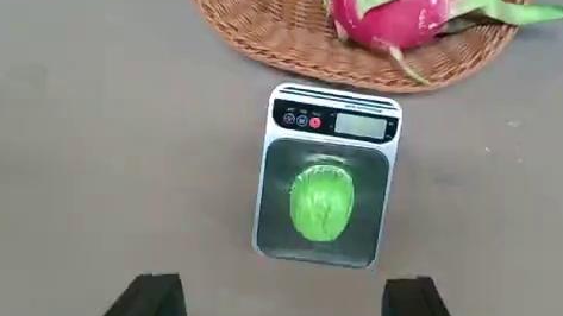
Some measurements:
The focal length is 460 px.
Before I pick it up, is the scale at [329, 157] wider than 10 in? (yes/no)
no

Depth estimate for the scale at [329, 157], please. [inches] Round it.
about 20 in

